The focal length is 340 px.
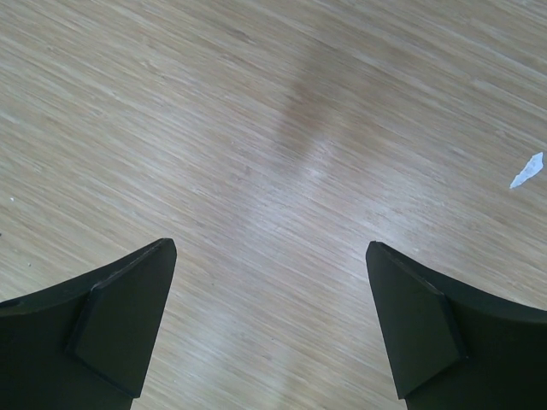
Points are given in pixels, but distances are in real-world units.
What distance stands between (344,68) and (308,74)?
2.5 centimetres

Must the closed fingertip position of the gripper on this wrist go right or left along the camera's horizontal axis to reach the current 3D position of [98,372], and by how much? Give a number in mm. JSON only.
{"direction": "left", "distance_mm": 43}

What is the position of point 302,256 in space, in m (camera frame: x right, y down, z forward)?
(0.024, 0.045, 0.292)

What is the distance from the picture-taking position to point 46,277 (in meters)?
0.368

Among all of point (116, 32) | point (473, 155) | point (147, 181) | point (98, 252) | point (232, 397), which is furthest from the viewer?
point (232, 397)

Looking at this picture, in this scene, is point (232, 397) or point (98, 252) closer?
point (98, 252)

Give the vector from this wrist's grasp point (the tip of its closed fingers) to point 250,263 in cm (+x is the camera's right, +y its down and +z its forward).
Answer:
(-1.9, 3.6, 15.7)

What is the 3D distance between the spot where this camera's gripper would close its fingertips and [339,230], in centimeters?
14.0

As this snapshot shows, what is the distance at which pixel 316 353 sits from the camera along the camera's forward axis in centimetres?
32.2

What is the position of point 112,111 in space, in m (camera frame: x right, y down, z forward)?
(-0.140, -0.080, 0.287)

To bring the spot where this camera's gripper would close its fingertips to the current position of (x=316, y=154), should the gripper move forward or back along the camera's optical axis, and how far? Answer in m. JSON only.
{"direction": "forward", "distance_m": 0.112}

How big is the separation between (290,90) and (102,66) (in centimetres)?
15.9

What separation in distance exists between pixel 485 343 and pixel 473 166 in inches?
8.25

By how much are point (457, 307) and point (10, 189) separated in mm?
410

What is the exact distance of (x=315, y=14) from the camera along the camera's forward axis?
23.0 cm

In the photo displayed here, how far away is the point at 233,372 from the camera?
0.354 m

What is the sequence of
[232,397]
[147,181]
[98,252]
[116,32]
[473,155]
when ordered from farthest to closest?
[232,397] > [98,252] > [147,181] > [116,32] > [473,155]

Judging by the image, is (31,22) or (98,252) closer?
(31,22)

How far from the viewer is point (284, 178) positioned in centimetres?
27.3

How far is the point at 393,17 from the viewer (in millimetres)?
221

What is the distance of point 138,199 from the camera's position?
30.9cm

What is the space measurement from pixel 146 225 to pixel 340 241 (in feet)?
0.593

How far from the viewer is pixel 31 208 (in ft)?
1.121

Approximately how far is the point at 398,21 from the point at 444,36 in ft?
0.103

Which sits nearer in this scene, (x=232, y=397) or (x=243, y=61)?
(x=243, y=61)

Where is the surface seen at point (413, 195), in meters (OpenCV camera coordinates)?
(0.106, -0.007, 0.255)

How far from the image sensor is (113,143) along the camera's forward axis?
296mm
